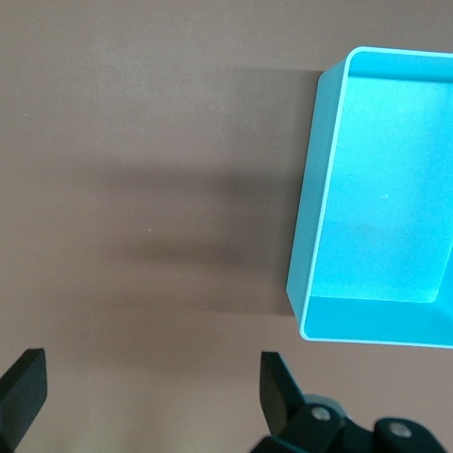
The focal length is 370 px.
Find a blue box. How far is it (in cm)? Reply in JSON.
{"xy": [384, 268], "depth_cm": 51.4}
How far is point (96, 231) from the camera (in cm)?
50.3
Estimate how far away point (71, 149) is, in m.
0.474
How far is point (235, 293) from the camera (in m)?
0.526
